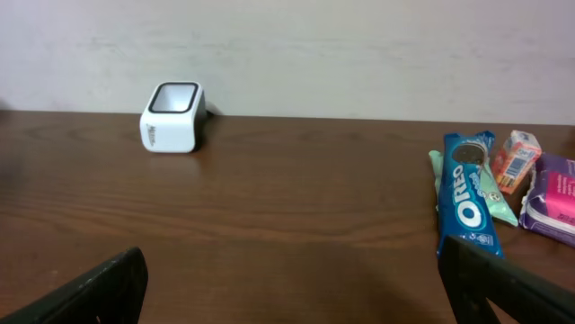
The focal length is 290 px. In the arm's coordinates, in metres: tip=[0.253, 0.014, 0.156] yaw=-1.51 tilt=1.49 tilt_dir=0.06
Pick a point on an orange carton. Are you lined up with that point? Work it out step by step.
Orange carton: at (517, 156)
Where the gripper would land if lowered vertically: below the picture
Gap right in the picture ≈ 0.302 m
Gap up in the picture ≈ 0.268 m
Picture right, in the arm's axes = (cos(yaw), sin(yaw)) = (cos(-1.51), sin(-1.51)) = (0.061, -0.998)
Picture up, in the arm's axes = (-sin(yaw), cos(yaw)) = (0.998, 0.061)
Move = gap right · picture right + gap up · picture up = 0.302 · (0.061, -0.998) + 0.268 · (0.998, 0.061) = (0.286, -0.285) m
Target = tip + move = (0.253, 0.014) + (0.286, -0.285) = (0.539, -0.271) m
Distance to move = √(0.286² + (-0.285)²) = 0.404 m
Lined up (within 0.02 m)? 0.404 ≥ 0.02, so no
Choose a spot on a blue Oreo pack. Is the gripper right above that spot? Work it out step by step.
Blue Oreo pack: at (465, 221)
Where the gripper would land if lowered vertically: below the picture
Gap right in the picture ≈ 0.189 m
Gap up in the picture ≈ 0.168 m
Picture right, in the arm's axes = (cos(yaw), sin(yaw)) = (cos(-1.51), sin(-1.51)) = (0.061, -0.998)
Picture up, in the arm's axes = (-sin(yaw), cos(yaw)) = (0.998, 0.061)
Move = gap right · picture right + gap up · picture up = 0.189 · (0.061, -0.998) + 0.168 · (0.998, 0.061) = (0.179, -0.178) m
Target = tip + move = (0.253, 0.014) + (0.179, -0.178) = (0.432, -0.164) m
Distance to move = √(0.179² + (-0.178)²) = 0.252 m
Lined up (within 0.02 m)? 0.252 ≥ 0.02, so no
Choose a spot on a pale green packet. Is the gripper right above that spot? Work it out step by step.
Pale green packet: at (499, 210)
Where the gripper would land if lowered vertically: below the picture
Gap right in the picture ≈ 0.250 m
Gap up in the picture ≈ 0.202 m
Picture right, in the arm's axes = (cos(yaw), sin(yaw)) = (cos(-1.51), sin(-1.51)) = (0.061, -0.998)
Picture up, in the arm's axes = (-sin(yaw), cos(yaw)) = (0.998, 0.061)
Move = gap right · picture right + gap up · picture up = 0.250 · (0.061, -0.998) + 0.202 · (0.998, 0.061) = (0.217, -0.237) m
Target = tip + move = (0.253, 0.014) + (0.217, -0.237) = (0.470, -0.223) m
Distance to move = √(0.217² + (-0.237)²) = 0.321 m
Lined up (within 0.02 m)? 0.321 ≥ 0.02, so no
